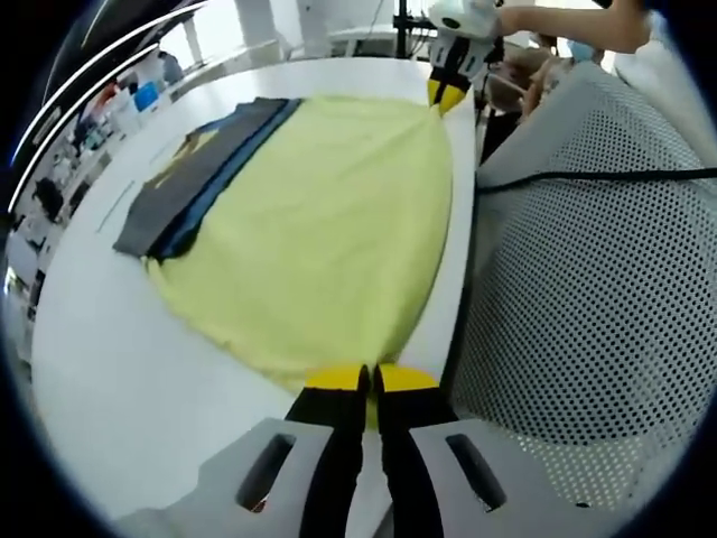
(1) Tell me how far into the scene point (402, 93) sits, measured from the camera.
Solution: Point (402, 93) sits about 31.0 cm away.
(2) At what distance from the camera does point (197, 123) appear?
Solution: It's roughly 34.0 cm from the lens.
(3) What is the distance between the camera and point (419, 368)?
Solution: It's roughly 12.5 cm from the lens.
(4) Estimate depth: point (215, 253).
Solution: Depth: 16.8 cm.
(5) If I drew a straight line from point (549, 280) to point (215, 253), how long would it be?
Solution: Roughly 23.8 cm in a straight line.
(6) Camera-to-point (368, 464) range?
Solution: That's 9.7 cm.
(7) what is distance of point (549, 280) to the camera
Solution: Depth: 10.6 cm.
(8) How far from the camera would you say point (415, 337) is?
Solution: It's roughly 13.4 cm from the lens.
